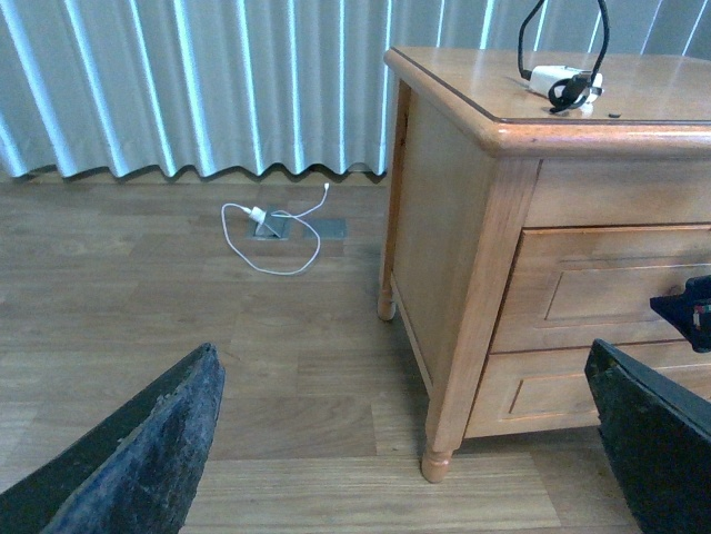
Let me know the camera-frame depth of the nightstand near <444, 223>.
Maybe 48.5cm.

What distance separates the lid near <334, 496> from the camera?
I'd need a view that shows the lid, and this one doesn't.

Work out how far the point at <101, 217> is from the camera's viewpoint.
I'd estimate 124.6cm.

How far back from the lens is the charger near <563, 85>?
34.5cm.

